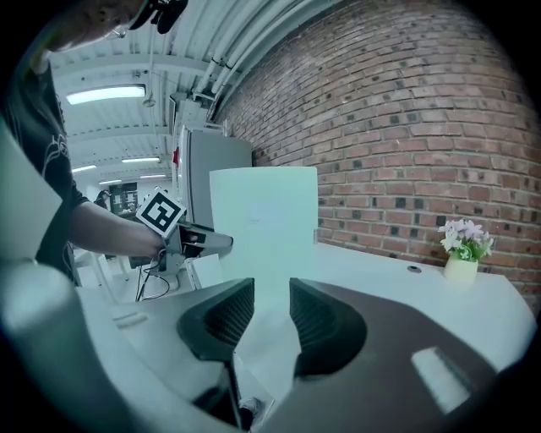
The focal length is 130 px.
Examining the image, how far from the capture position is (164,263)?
0.655 feet

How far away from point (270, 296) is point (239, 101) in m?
1.869

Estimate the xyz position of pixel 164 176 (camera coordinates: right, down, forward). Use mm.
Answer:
(-3721, -1410, 3689)

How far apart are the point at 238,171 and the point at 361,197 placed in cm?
55.1

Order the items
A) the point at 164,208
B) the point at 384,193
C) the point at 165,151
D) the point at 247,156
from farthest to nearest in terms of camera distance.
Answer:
the point at 165,151
the point at 247,156
the point at 384,193
the point at 164,208

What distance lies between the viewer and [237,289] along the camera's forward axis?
0.285 feet

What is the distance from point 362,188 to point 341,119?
0.366 m

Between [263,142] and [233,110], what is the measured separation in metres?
0.914

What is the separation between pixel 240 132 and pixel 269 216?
55.06 inches

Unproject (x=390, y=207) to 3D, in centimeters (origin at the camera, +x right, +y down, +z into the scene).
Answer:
(50.7, -3.6, 42.5)

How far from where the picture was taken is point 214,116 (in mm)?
1844

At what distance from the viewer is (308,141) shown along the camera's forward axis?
2.257 ft

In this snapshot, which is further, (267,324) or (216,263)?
(216,263)

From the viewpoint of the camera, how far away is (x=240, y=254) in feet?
0.943

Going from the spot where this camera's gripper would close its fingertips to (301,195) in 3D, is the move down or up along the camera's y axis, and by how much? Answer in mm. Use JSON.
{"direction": "up", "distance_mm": 97}

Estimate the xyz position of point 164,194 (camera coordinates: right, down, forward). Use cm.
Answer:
(-18.4, -3.9, 18.7)

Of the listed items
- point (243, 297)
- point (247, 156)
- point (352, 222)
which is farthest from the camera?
point (247, 156)

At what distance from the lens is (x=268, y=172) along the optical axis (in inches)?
10.34

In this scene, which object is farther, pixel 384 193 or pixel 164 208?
pixel 384 193

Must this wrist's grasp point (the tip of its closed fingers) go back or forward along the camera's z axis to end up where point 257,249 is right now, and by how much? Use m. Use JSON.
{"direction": "forward", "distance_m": 0.178}

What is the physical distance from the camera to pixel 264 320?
237 millimetres

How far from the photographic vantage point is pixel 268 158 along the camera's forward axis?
0.975m

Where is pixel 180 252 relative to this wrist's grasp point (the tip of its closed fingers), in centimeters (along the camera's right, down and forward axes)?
(-16.2, 1.5, 10.3)

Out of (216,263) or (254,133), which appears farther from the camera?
(254,133)

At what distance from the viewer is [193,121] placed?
5.982 ft

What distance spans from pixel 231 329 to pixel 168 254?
8.29 inches

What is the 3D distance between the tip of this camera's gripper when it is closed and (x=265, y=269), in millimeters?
199
